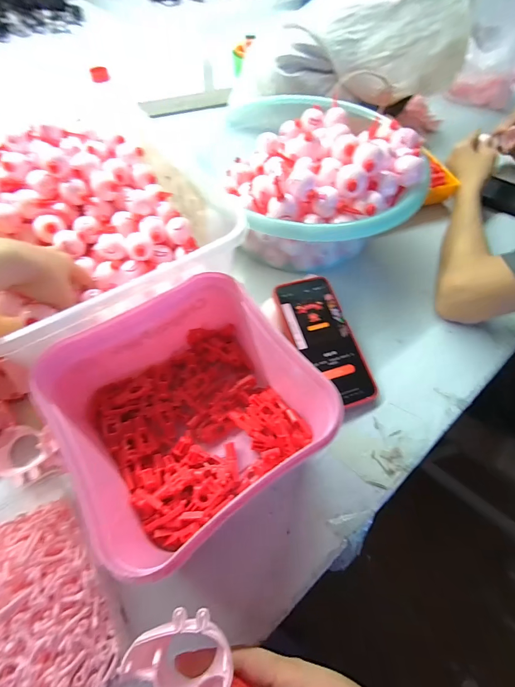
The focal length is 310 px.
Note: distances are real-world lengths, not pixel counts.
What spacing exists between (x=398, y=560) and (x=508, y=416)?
59.2cm

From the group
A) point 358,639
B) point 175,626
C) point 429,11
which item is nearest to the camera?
point 175,626

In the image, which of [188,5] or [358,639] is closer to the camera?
[358,639]

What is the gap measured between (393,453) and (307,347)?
0.144 meters

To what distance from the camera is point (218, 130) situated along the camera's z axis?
2.140 feet

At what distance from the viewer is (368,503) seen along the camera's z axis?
304 mm

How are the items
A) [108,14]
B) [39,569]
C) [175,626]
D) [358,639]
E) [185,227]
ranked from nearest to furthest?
1. [175,626]
2. [39,569]
3. [185,227]
4. [358,639]
5. [108,14]

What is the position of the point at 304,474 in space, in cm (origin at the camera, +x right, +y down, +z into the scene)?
(4.7, 13.1, 31.2)

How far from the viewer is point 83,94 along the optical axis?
926mm

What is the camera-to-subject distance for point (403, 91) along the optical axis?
577 millimetres

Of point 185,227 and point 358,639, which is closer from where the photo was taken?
point 185,227

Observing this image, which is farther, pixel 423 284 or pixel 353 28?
pixel 353 28

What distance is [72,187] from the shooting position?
411 mm

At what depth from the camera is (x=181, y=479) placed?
28.0 cm

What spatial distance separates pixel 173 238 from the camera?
0.417 m

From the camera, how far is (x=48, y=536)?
0.258 metres

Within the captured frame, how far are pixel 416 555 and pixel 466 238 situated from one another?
0.910m

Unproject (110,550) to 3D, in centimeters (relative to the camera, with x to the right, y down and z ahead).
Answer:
(-9.5, 13.3, 20.1)

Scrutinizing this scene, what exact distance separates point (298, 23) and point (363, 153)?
1.306 feet

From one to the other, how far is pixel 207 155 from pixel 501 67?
68.8 cm

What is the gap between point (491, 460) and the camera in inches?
25.61

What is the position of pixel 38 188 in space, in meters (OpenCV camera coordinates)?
(-0.286, -0.201, 0.407)

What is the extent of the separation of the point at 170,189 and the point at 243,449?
367 millimetres
